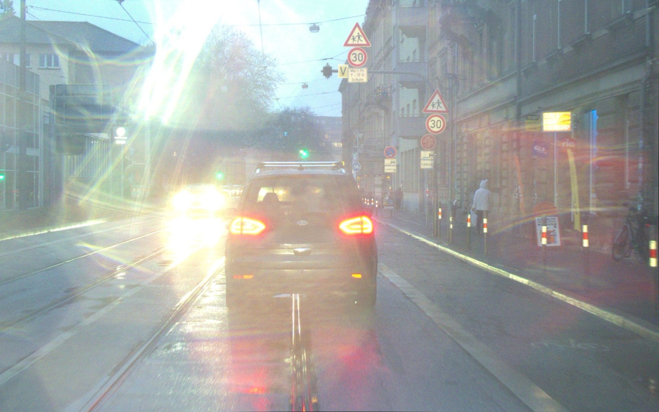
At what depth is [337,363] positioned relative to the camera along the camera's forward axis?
13.2 meters

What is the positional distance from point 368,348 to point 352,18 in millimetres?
23085

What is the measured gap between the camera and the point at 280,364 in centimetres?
1313

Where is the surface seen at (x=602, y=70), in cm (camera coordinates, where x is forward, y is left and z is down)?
(2591, -607, -288)

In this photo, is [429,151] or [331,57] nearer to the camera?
[331,57]

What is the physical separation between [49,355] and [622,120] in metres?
17.2

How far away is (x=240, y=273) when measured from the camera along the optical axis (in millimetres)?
13127

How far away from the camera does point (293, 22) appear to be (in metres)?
35.1

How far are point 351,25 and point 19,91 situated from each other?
25.9 m

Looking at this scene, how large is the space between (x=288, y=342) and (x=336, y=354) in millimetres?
553

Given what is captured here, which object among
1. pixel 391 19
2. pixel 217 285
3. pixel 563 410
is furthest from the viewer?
pixel 391 19

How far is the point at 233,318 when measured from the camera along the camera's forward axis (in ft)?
43.2

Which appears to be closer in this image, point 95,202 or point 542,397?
point 542,397

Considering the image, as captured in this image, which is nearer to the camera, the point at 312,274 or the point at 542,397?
the point at 542,397

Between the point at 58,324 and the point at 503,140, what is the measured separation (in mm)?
29263

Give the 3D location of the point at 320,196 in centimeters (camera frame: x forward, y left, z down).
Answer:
(1315, 8, -6)

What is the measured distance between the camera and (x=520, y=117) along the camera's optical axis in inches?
1447

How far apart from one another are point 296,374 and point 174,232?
2.07 m

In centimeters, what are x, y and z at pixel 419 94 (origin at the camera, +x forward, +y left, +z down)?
(3518, -278, -320)

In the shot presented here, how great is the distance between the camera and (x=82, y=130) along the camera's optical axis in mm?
63512

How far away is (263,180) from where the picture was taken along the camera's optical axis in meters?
13.2

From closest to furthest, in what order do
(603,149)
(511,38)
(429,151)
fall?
1. (603,149)
2. (511,38)
3. (429,151)

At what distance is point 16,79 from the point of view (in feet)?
178
